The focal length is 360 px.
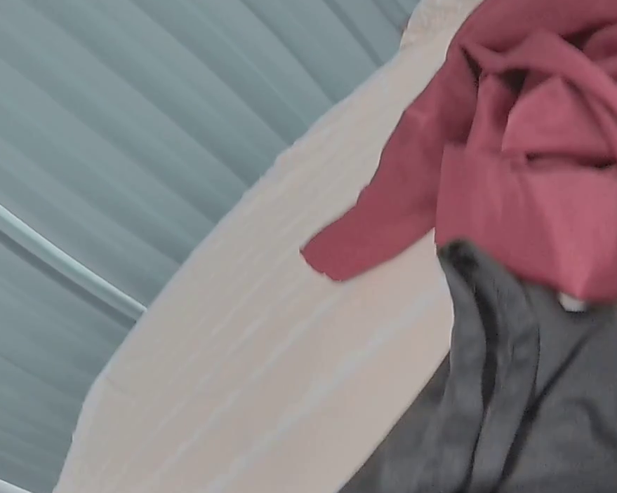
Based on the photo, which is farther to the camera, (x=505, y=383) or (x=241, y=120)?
(x=241, y=120)

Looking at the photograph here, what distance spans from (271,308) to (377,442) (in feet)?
0.72

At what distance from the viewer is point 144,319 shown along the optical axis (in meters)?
1.05

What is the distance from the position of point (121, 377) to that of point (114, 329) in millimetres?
773

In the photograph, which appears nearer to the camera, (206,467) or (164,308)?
(206,467)

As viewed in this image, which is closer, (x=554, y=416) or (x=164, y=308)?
(x=554, y=416)

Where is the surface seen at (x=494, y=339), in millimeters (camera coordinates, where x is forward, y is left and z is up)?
(131, -75, -35)

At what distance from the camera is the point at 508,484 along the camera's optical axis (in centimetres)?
9.1

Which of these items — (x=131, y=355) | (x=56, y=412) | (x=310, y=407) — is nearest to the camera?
(x=310, y=407)

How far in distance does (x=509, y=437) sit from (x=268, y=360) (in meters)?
0.22

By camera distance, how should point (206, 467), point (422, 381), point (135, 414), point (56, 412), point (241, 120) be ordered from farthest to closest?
point (56, 412) → point (241, 120) → point (135, 414) → point (206, 467) → point (422, 381)

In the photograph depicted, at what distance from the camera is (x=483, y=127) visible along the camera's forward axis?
17.4 cm

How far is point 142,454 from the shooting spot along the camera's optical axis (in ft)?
1.28

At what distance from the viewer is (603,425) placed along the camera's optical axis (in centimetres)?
7.9

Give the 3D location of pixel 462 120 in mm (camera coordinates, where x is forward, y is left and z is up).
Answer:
(203, -85, 78)

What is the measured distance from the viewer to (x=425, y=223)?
0.773ft

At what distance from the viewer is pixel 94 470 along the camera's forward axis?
0.55 m

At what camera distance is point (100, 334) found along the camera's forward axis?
1.47 meters

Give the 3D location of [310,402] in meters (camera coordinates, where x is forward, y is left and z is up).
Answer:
(0.215, 0.001, -0.096)

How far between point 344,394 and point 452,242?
105mm

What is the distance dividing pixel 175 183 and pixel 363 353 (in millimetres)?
1266

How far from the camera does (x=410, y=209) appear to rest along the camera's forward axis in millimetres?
232

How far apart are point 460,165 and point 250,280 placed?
0.34m
